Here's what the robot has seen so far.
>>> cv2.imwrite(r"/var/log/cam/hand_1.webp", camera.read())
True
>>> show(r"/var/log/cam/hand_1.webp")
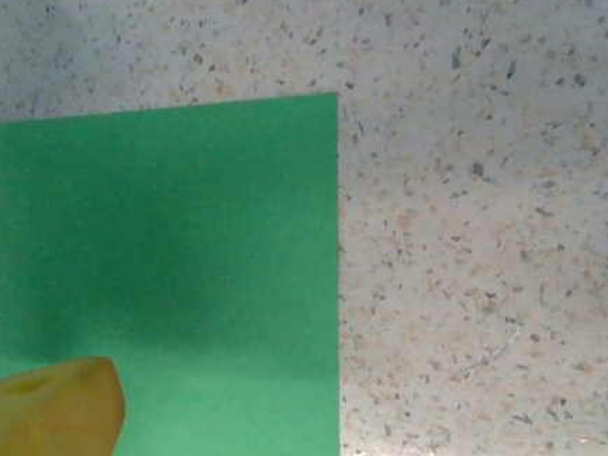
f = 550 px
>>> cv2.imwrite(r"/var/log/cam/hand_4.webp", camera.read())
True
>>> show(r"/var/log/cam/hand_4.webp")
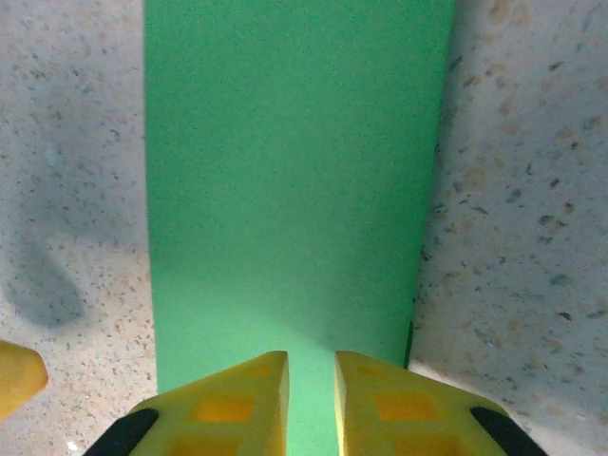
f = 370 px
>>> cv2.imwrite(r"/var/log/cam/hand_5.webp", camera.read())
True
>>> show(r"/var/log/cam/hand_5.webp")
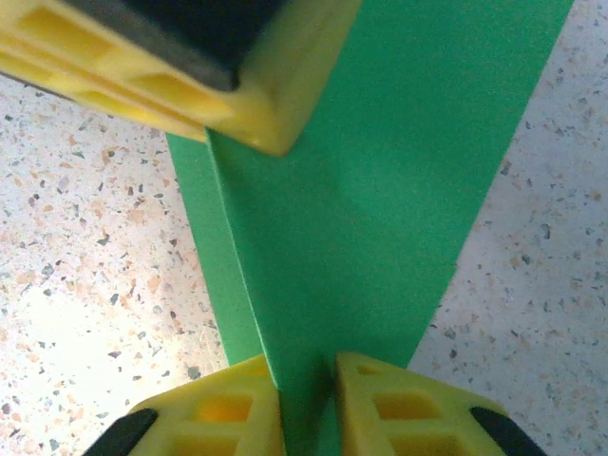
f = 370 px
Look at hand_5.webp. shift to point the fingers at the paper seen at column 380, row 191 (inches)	right 0.8, then up 1.4
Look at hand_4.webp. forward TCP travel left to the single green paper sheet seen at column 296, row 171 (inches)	1.3
